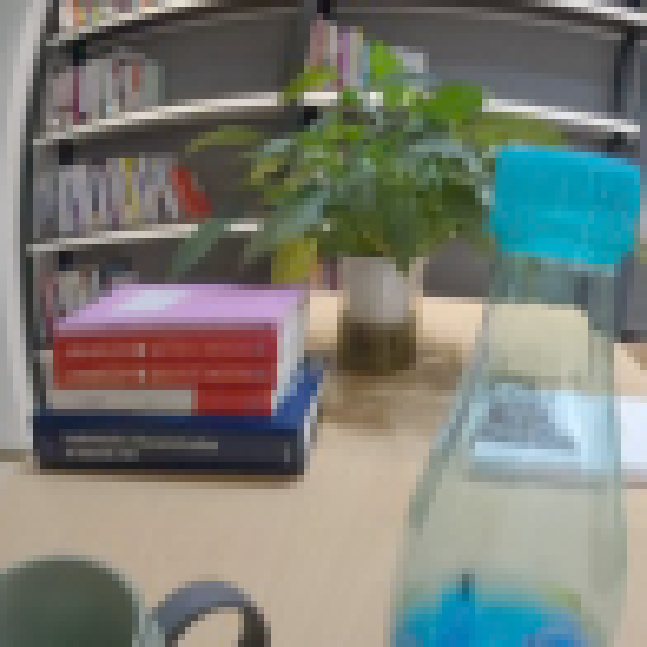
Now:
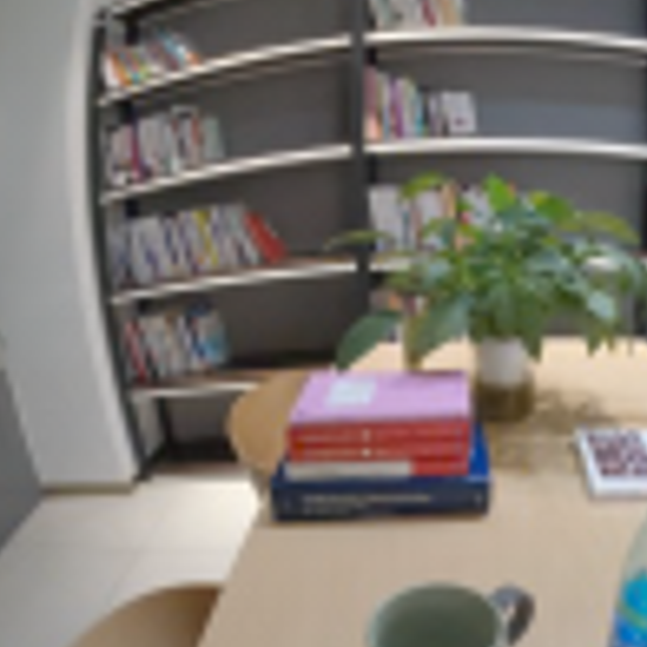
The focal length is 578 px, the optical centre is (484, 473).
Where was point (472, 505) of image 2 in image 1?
[280, 462]
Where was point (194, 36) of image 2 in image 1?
out of view
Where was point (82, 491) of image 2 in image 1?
out of view
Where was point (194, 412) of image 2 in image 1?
hidden
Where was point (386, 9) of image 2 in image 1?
out of view
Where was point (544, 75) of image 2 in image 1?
[508, 41]
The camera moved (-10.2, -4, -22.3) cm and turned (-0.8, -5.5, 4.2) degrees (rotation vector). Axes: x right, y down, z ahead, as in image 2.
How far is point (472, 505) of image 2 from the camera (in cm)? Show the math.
In image 1: (280, 462)
Lens distortion: too large to triangulate
Estimated depth: about 65.4 cm
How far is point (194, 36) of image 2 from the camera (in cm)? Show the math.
In image 1: out of view, so can't triangulate
Estimated depth: about 153.6 cm
